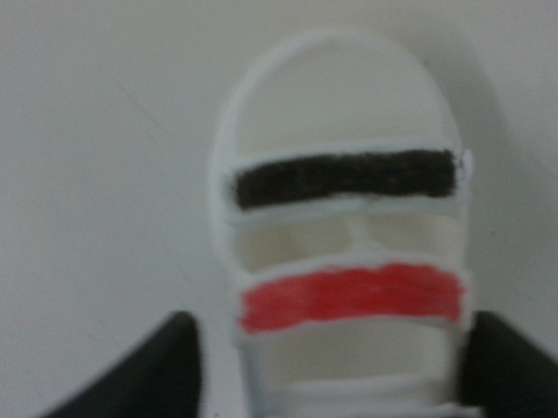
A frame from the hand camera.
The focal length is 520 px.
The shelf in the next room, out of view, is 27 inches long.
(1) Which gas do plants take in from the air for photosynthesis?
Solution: Carbon dioxide
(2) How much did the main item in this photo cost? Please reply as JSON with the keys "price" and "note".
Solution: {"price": null, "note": "The photo can't tell me what it cost."}
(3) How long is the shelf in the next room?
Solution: 27 inches
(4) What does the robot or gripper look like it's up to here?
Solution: It seems to be reaching down to pick up or place a small white sandal-shaped object.
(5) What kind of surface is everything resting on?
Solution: It's resting on a plain, smooth, light grey or whitish surface.
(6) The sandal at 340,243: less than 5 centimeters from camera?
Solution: no
